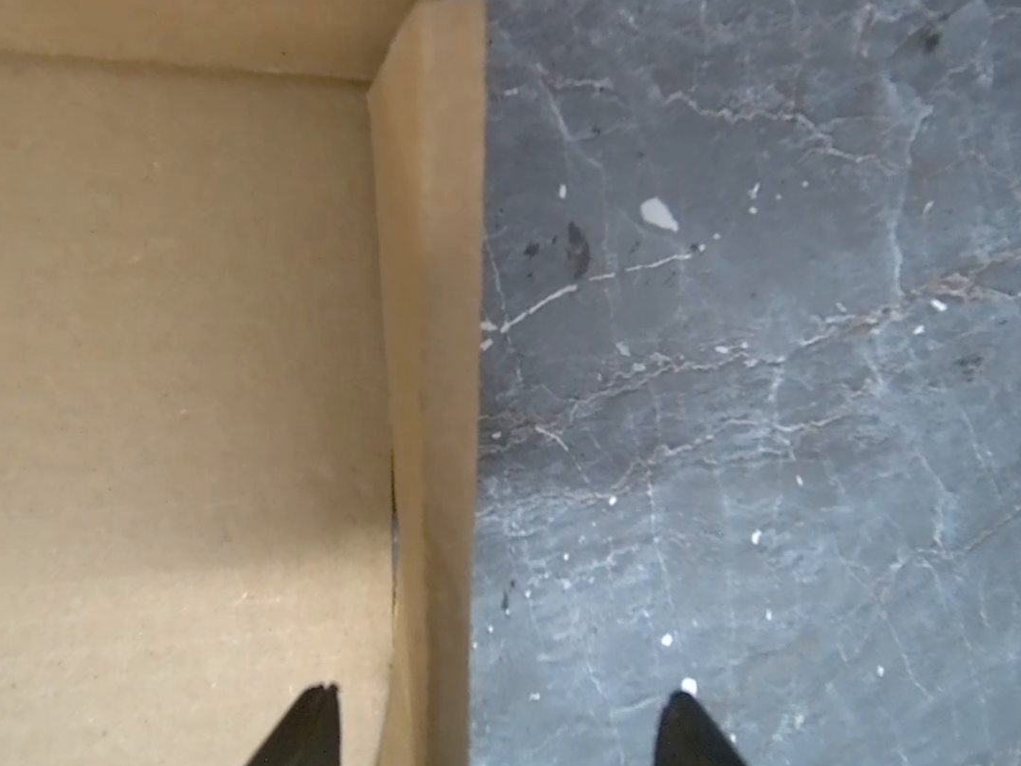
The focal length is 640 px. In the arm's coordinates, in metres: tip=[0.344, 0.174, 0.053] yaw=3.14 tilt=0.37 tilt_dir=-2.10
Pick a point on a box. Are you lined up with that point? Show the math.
Box: pixel (53, 63)
Where the gripper would land: (455, 584)
Offset right in the image ≈ -0.064 m
Offset up in the image ≈ 0.092 m
Image right, in the arm's axes = (cos(yaw), sin(yaw)) = (cos(3.14), sin(3.14)) = (-1.000, 0.002)
Image up, in the arm's axes = (-sin(yaw), cos(yaw)) = (-0.002, -1.000)
Move = offset right · image right + offset up · image up = -0.064 · (-1.000, 0.002) + 0.092 · (-0.002, -1.000) = (0.064, -0.092) m
New position = tip + move = (0.344, 0.174) + (0.064, -0.092) = (0.408, 0.082) m
Distance to move = √(0.064² + (-0.092)²) = 0.112 m
Lined up (within 0.02 m)? 0.112 ≥ 0.02, so no
